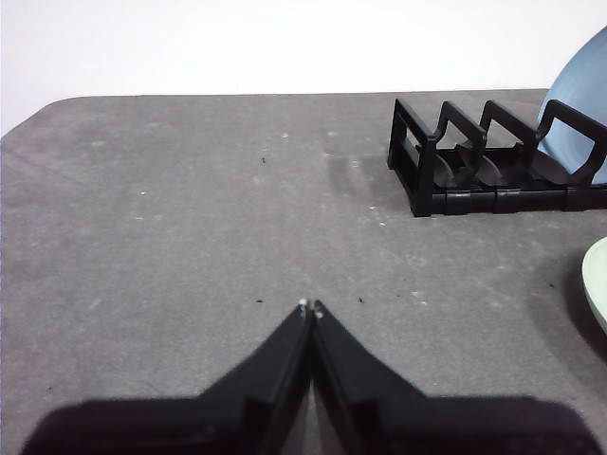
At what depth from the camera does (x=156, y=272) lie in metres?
0.335

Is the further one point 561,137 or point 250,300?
point 561,137

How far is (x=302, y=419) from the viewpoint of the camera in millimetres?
117

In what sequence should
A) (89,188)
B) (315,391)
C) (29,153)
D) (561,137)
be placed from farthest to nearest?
(29,153) → (561,137) → (89,188) → (315,391)

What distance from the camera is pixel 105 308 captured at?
30.1cm

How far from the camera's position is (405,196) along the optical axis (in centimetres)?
44.4

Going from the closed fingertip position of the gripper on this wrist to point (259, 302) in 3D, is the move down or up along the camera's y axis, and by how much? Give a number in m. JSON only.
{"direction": "down", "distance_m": 0.027}

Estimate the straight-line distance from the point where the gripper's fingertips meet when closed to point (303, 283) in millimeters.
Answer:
194

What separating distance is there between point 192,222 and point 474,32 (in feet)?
1.981

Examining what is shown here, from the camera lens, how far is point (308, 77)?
2.450 feet

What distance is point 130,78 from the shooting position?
28.32 inches

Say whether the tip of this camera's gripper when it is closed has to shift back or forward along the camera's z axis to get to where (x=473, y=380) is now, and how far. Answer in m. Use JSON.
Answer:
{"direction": "forward", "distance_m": 0.122}

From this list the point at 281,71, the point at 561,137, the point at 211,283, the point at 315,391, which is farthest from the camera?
the point at 281,71

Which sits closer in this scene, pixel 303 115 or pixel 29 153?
pixel 29 153

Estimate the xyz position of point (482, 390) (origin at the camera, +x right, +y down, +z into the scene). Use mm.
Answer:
(99, 93, 249)

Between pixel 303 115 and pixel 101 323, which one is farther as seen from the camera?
pixel 303 115

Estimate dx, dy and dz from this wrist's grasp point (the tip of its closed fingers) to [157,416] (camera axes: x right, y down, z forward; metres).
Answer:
(-0.019, -0.003, -0.079)

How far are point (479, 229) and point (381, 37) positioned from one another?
461mm

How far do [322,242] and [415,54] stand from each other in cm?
51.2

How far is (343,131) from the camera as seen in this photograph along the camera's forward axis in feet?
1.967

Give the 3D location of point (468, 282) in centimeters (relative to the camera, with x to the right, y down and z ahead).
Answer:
(12.0, 4.1, 33.0)

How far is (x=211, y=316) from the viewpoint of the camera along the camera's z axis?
296mm

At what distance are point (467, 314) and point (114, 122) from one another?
1.793 ft

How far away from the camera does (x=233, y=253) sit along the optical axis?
357 millimetres

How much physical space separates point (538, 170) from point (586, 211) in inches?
2.39

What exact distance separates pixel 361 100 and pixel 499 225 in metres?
0.402

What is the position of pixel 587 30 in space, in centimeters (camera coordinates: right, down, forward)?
(47.5, -33.9, 73.8)
